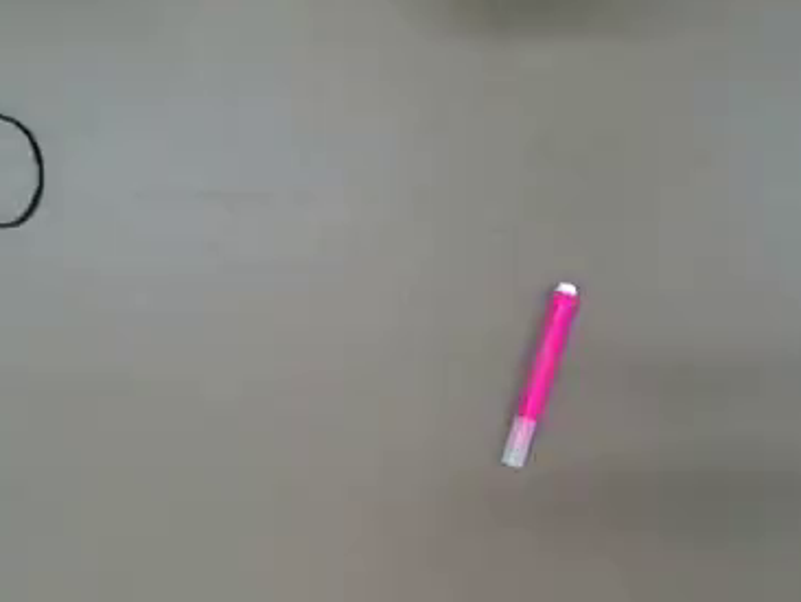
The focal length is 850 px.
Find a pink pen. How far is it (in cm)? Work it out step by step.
Position in the image: (567, 296)
Edges: (512, 467), (570, 284)
Apparent size = √((570 − 512)² + (467 − 284)²) = 192 px
Actual size ≈ 13.4 cm
Distance from the camera = focal length × actual size / apparent size = 850 × 13.4 / 192 = 59.3 cm
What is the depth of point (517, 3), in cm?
56.0
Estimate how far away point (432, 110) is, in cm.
57.4
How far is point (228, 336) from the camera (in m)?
0.604
